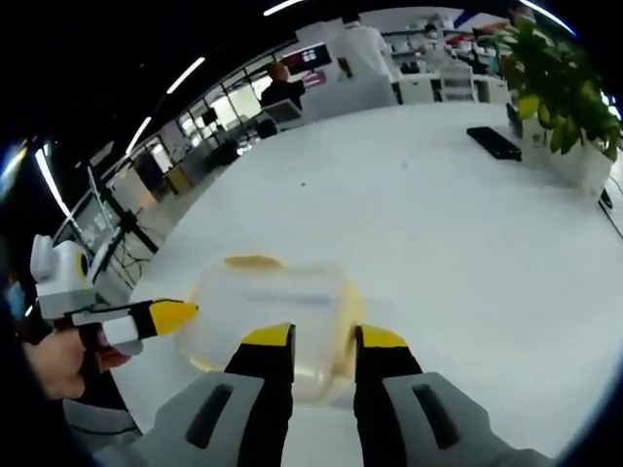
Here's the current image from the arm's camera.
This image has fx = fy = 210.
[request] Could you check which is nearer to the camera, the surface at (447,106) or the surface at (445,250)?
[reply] The surface at (445,250)
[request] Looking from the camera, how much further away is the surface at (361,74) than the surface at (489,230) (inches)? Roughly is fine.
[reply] 58 in
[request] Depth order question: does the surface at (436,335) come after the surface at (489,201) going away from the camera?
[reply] No
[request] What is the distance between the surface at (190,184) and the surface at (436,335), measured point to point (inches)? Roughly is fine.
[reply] 204 in
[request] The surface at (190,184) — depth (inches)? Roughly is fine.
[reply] 159 in
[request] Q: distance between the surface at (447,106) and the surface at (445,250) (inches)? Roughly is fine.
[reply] 28 in
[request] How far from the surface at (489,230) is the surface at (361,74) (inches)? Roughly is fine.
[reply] 90 in
